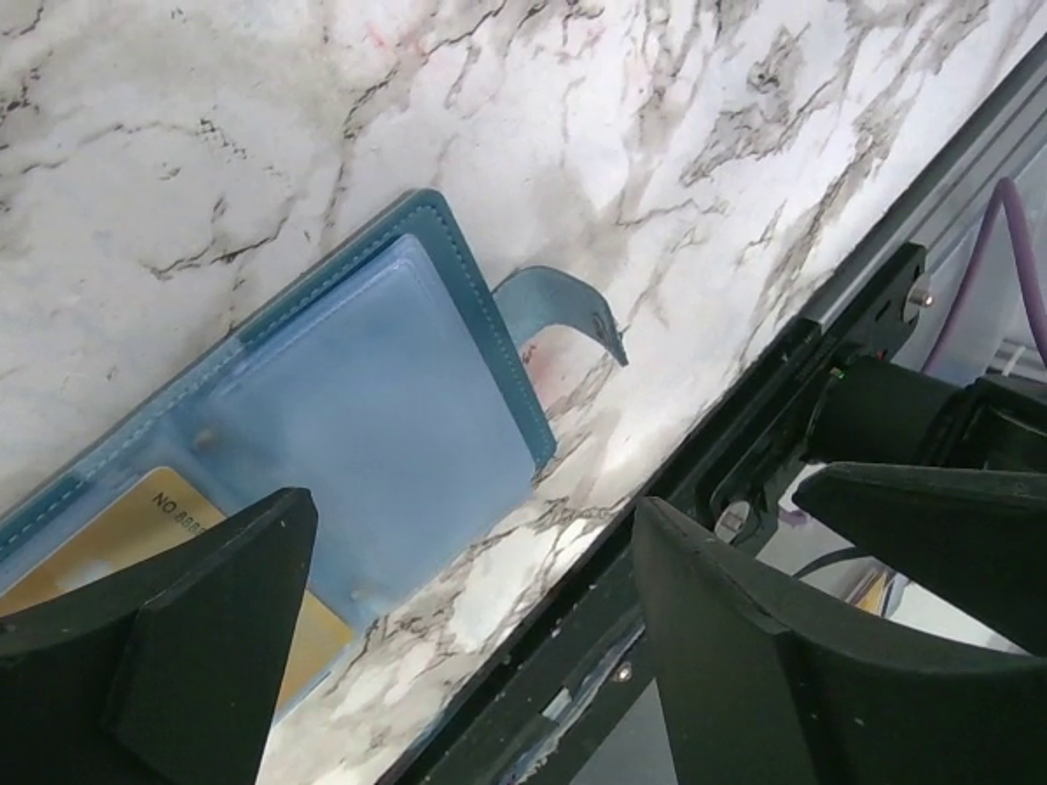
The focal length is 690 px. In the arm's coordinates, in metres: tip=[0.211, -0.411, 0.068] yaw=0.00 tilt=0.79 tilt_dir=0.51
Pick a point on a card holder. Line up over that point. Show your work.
Card holder: at (376, 392)
Going straight down, the gripper lands at: (368, 444)
Offset right in the image ≈ 0.003 m
Offset up in the image ≈ 0.014 m
Image right, in the arm's axes = (cos(yaw), sin(yaw)) = (cos(0.00), sin(0.00)) = (1.000, 0.000)
Image up, in the arm's axes = (-sin(yaw), cos(yaw)) = (0.000, 1.000)
Move = offset right × image right + offset up × image up = 0.003 × (1.000, 0.000) + 0.014 × (0.000, 1.000) = (0.003, 0.014) m
Target = tip + move = (0.211, -0.411) + (0.003, 0.014) = (0.214, -0.397) m
Distance to move = √(0.003² + 0.014²) = 0.014 m
Already lined up (within 0.02 m)? 0.014 < 0.02, so yes
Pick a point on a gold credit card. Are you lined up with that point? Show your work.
Gold credit card: at (163, 511)
Going straight down, the gripper lands at: (368, 444)
Offset right in the image ≈ -0.050 m
Offset up in the image ≈ 0.002 m
Image right, in the arm's axes = (cos(yaw), sin(yaw)) = (cos(0.00), sin(0.00)) = (1.000, 0.000)
Image up, in the arm's axes = (-sin(yaw), cos(yaw)) = (0.000, 1.000)
Move = offset right × image right + offset up × image up = -0.050 × (1.000, 0.000) + 0.002 × (0.000, 1.000) = (-0.050, 0.002) m
Target = tip + move = (0.211, -0.411) + (-0.050, 0.002) = (0.161, -0.409) m
Distance to move = √((-0.050)² + 0.002²) = 0.050 m
Lined up (within 0.02 m)? 0.050 ≥ 0.02, so no
